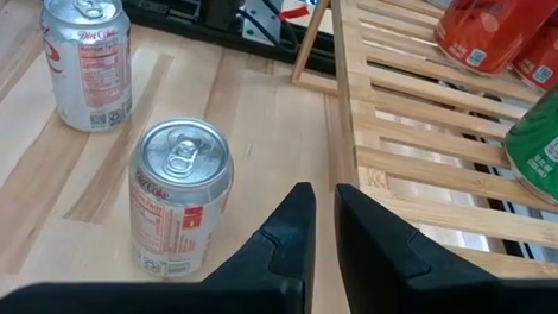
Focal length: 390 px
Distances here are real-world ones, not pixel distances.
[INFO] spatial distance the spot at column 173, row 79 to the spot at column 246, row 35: 0.120 m
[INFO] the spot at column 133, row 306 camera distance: 0.036 m
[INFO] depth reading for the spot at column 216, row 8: 0.480 m
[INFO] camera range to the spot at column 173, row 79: 0.450 m
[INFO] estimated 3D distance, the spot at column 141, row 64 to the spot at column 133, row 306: 0.456 m
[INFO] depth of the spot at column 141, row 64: 0.450 m
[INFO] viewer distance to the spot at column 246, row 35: 0.506 m
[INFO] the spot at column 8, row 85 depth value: 0.383 m
